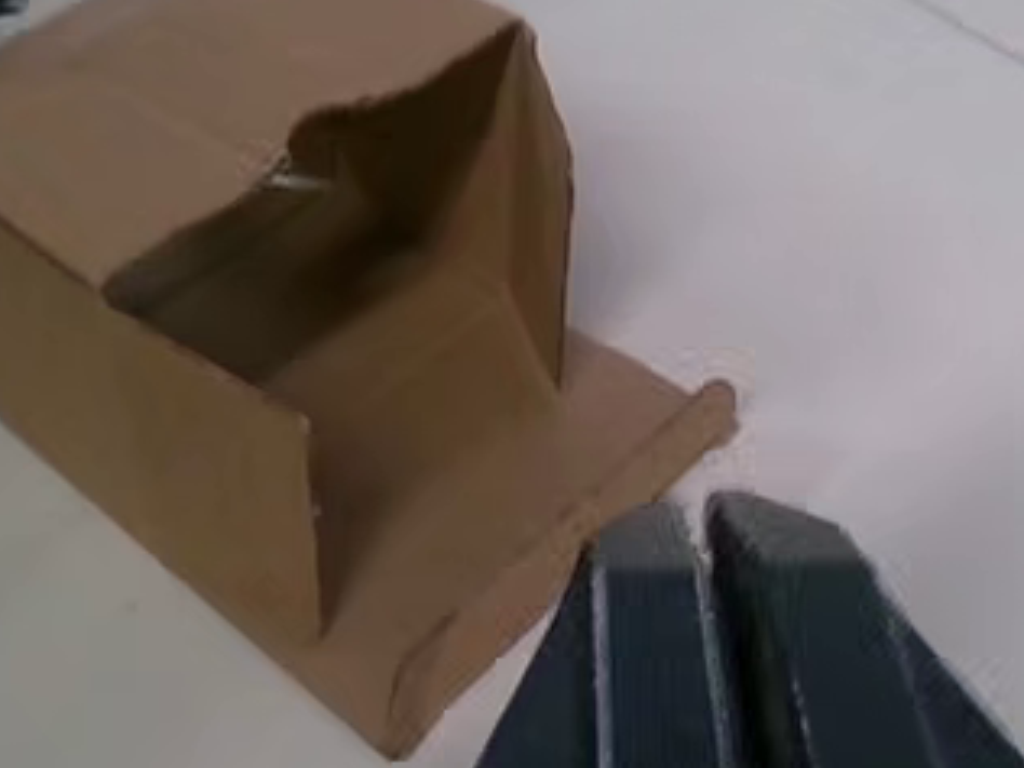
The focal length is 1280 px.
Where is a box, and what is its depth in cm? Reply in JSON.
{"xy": [358, 228], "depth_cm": 30.5}
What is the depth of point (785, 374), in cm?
27.8
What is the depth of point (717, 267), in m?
0.30
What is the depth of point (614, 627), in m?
0.07
